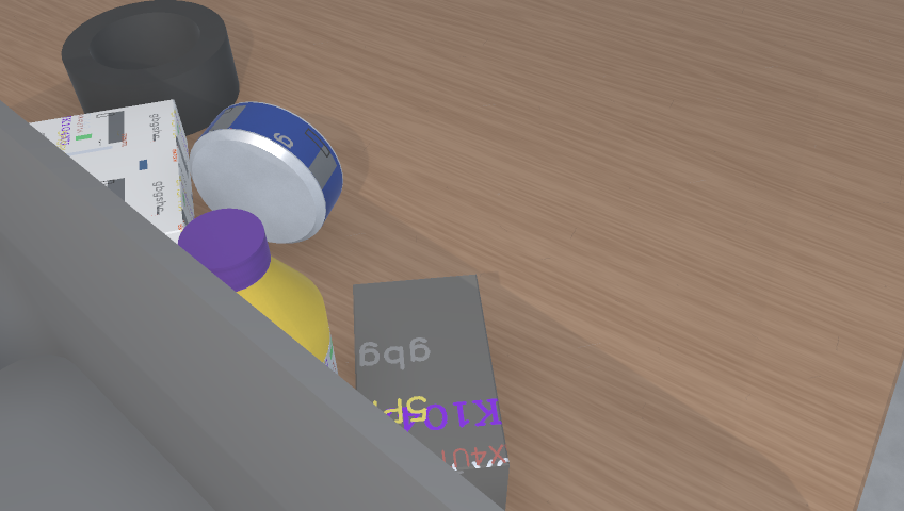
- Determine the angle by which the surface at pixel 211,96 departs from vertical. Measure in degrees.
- 0°
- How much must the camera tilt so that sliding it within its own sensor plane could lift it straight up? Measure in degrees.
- 46°
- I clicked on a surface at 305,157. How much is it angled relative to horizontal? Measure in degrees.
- 50°
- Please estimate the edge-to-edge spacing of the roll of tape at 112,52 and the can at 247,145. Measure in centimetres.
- 8.0 centimetres
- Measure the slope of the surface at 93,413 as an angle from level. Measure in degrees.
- 0°
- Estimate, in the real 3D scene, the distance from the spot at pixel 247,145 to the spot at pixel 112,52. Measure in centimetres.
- 23.1 centimetres
